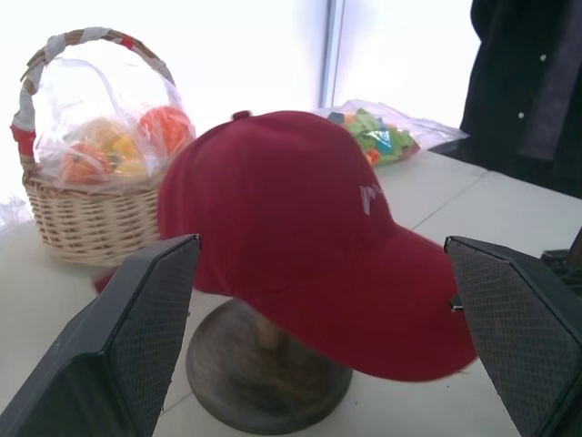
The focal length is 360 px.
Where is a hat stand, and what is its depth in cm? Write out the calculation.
Location: (265, 372)
Endpoints: (192, 336), (323, 419)
Size in pixels = √((323 - 192)² + (419 - 336)²) = 155 px
Physical size ≈ 13.1 cm
Distance from the camera = focal length × physical size / size in pixels = 360 × 13.1 / 155 = 30.4 cm
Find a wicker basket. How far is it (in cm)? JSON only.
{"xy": [86, 214], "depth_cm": 37.6}
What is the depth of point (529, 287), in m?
0.069
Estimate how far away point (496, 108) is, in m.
0.780
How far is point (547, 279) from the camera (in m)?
0.070
